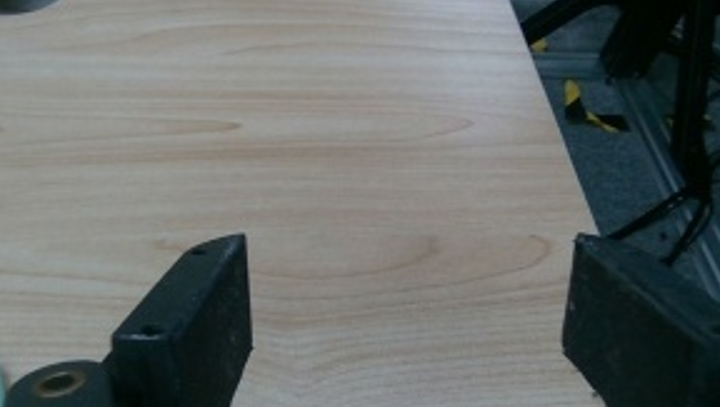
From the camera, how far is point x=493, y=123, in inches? 9.3 in
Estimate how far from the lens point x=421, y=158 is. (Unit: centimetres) 22.1 cm
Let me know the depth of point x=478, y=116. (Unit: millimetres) 239 mm
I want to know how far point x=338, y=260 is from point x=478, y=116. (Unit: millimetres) 96 mm
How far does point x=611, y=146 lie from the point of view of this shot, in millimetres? 1029 mm
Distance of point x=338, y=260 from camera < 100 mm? no
